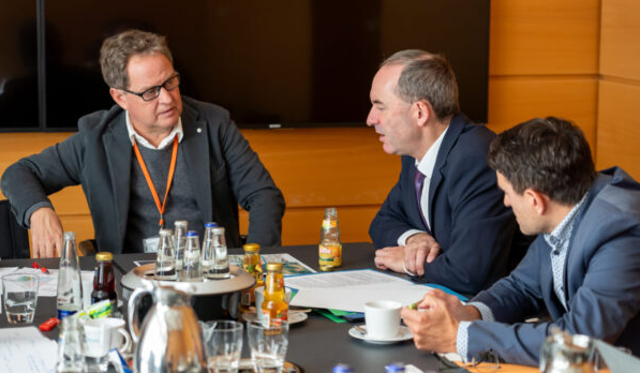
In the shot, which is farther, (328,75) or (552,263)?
(328,75)

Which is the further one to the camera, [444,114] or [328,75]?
[328,75]

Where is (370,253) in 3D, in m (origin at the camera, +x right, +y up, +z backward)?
(0.17, -0.23, -2.90)

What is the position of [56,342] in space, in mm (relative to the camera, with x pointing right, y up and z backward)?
(-605, -358, -1945)

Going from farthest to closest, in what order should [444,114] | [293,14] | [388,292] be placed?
[293,14] → [444,114] → [388,292]

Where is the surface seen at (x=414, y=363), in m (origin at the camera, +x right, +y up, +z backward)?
(0.20, -0.38, -1.80)

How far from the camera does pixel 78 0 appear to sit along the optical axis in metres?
4.21

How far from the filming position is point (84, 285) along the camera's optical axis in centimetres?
218

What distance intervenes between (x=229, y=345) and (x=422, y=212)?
1.42m

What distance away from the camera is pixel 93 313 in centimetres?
193

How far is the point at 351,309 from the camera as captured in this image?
2154 millimetres

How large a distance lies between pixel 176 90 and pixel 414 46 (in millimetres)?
1762

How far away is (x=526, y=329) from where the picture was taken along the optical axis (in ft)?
6.03

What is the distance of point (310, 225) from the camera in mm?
4766

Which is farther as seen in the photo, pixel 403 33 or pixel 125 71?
pixel 403 33

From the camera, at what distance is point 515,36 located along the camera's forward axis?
4.87 metres

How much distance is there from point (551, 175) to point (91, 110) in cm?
289

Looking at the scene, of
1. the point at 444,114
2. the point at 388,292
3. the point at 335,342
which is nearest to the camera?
the point at 335,342

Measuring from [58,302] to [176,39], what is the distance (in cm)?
249

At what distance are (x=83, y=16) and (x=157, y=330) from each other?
310 cm

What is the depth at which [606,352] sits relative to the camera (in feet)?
4.76

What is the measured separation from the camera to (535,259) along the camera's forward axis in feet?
7.43

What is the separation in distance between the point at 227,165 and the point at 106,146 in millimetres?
494
